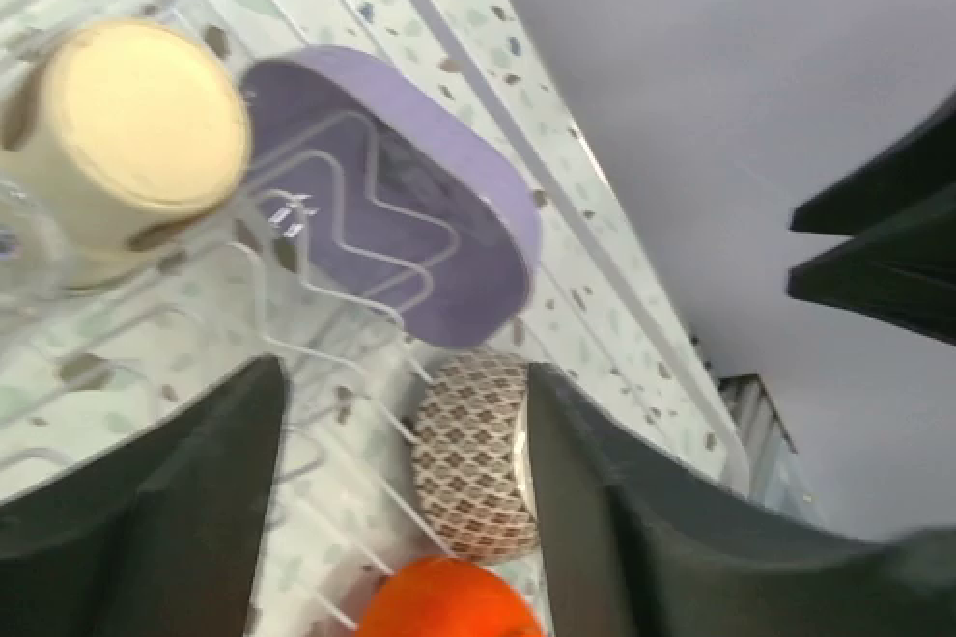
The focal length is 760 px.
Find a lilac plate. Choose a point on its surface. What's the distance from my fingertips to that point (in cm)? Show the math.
Where the fingertips would meet: pixel (403, 375), depth ≈ 14.8 cm
Lilac plate: pixel (421, 221), depth ≈ 34.0 cm
Ahead = object depth - fingertip depth = 34.0 - 14.8 = 19.2 cm
Right of the fingertips ≈ -0.2 cm
Down from the fingertips ≈ -3.8 cm
Straight-line distance = sqrt(ahead^2 + right^2 + down^2) = sqrt(19.2^2 + (-0.2)^2 + (-3.8)^2) = 19.6 cm
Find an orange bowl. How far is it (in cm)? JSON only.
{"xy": [447, 636], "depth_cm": 31.8}
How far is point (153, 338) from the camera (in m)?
0.324
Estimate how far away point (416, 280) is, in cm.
34.8
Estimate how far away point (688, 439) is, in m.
0.620
